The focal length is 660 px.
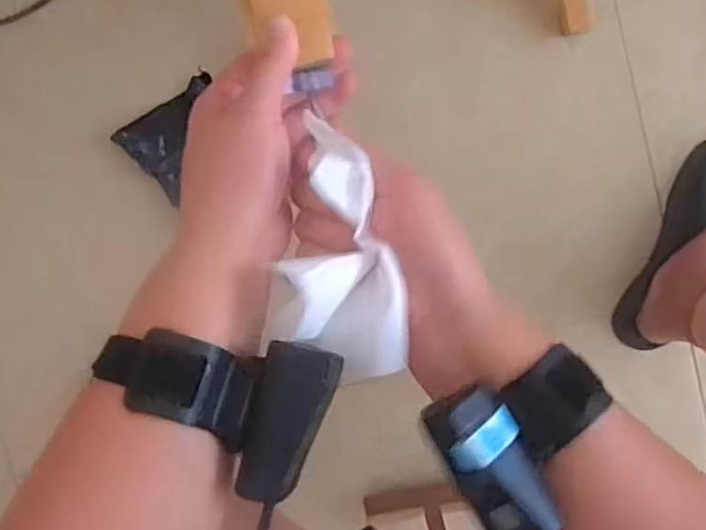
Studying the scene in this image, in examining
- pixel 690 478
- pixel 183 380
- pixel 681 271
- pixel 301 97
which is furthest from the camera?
pixel 681 271

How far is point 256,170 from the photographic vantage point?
308 millimetres

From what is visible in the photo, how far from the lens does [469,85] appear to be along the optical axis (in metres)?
0.795

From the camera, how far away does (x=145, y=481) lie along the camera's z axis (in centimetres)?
27.1

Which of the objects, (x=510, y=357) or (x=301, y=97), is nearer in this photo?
(x=510, y=357)

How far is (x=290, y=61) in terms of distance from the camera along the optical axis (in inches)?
12.81

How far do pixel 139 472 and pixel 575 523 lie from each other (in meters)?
0.198

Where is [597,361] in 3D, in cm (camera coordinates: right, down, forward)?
(28.5, 11.3, 77.5)

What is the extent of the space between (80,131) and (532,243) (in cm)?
54.6

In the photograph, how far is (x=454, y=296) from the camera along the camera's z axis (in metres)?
0.312

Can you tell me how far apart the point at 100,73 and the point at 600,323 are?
0.650 meters

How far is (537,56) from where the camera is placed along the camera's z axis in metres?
0.786

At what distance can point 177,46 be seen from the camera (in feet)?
2.514

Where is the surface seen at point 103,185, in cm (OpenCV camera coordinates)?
(-29.5, -9.4, 77.2)

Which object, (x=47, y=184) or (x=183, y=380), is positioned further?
(x=47, y=184)

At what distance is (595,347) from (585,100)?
0.290m

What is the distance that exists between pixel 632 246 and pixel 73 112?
0.672 metres

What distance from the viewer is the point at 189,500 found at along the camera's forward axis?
0.928 ft

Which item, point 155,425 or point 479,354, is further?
point 479,354

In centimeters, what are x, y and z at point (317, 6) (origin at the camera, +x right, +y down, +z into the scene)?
(-1.8, -13.2, 33.6)

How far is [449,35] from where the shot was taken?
2.593 feet

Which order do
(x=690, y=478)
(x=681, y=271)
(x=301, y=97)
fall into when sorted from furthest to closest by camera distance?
(x=681, y=271) > (x=301, y=97) > (x=690, y=478)

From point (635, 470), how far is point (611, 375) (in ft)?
1.643
